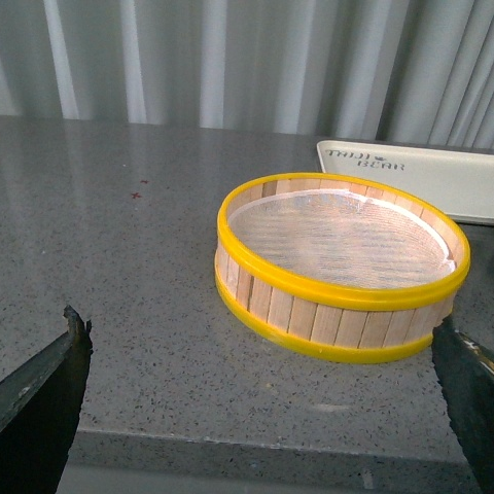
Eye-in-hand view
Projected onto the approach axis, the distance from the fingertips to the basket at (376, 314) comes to 14.9 cm.
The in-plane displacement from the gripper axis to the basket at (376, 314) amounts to 10.0 cm right and 11.1 cm down.
